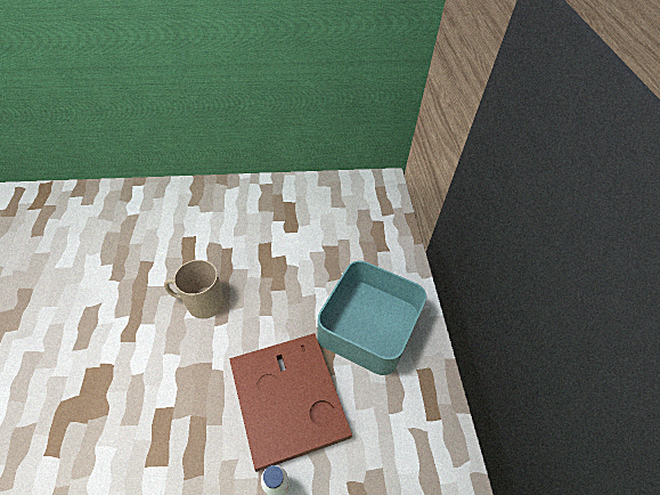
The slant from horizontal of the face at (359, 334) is 0°.
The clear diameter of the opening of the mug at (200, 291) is 8 centimetres.
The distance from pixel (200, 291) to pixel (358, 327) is 36 centimetres.
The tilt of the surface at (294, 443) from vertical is 90°.
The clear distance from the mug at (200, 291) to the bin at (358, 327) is 21 centimetres.
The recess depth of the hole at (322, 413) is 1 centimetre.
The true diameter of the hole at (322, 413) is 5 centimetres.
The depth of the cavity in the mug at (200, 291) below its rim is 10 centimetres.
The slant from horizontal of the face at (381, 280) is 90°.
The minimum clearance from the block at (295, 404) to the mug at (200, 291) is 12 centimetres.
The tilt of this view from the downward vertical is 39°.
